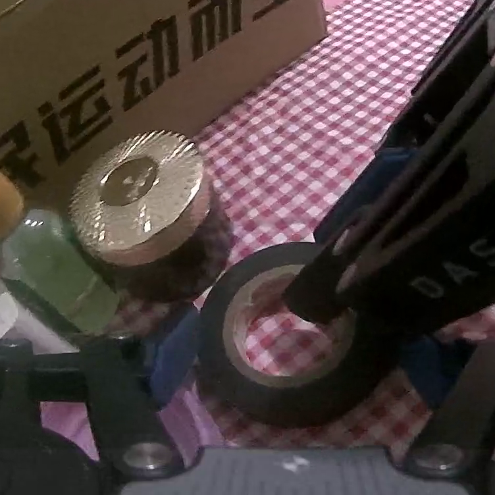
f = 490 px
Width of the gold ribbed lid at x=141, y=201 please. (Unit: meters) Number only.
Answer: 0.054
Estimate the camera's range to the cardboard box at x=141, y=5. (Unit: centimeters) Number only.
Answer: 18.9
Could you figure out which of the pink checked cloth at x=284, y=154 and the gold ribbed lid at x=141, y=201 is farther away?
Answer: pink checked cloth
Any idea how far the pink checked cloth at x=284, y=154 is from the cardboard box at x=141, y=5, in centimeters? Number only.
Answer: 9.4
